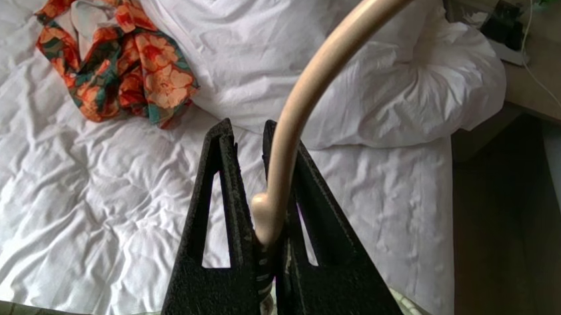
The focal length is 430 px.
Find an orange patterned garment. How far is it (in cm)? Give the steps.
Location: (117, 62)
Edges: (69, 94), (151, 21)
Span in the image = sqrt((151 - 69)^2 + (94 - 21)^2) = 110 px
Physical span: about 22.8 cm
Distance from the camera = focal length * physical span / span in the image = 430 * 22.8 / 110 = 89.1 cm
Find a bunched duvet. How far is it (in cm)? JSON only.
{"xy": [322, 8], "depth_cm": 79.3}
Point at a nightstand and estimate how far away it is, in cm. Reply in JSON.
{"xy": [537, 89], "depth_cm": 136.8}
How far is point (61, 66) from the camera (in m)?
0.904
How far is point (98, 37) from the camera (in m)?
0.829
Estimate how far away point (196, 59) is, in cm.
87.1
